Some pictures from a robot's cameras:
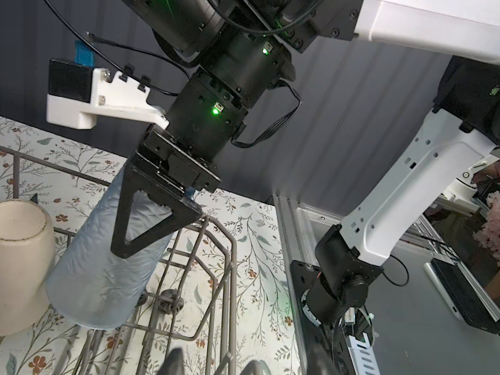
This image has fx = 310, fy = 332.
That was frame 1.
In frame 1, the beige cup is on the left.
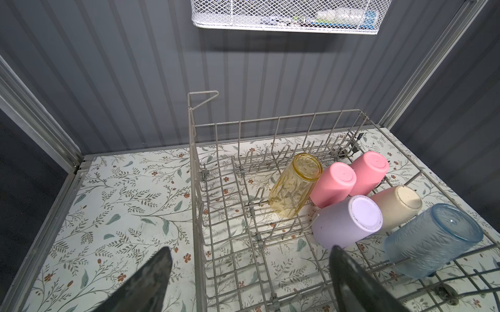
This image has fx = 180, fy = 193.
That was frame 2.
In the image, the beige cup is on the right.
